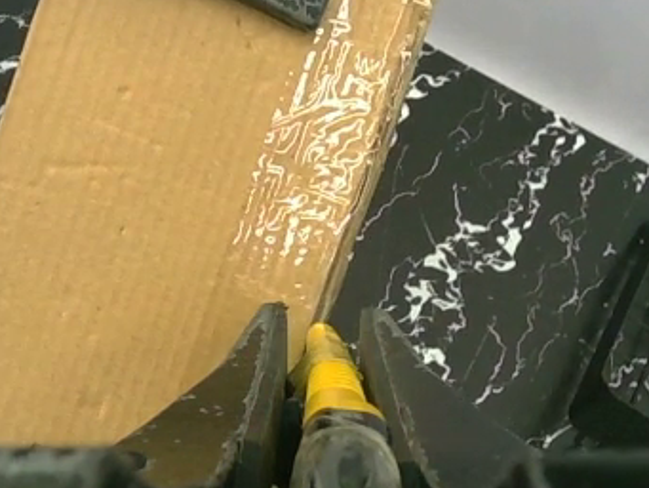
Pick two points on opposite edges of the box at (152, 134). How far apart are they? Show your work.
True size ≈ 9.5 cm
Endpoints: (13, 88), (367, 206)
Apparent size = sqrt((367 - 13)^2 + (206 - 88)^2) = 373 px
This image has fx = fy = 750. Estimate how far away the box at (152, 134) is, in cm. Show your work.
Depth = focal length * true size / apparent size = 750 * 9.5 / 373 = 19.1 cm
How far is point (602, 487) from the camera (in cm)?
3.3
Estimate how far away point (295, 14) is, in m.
0.189
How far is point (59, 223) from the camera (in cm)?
18.8
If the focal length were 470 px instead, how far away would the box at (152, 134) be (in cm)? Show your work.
Depth = focal length * true size / apparent size = 470 * 9.5 / 373 = 12.0 cm
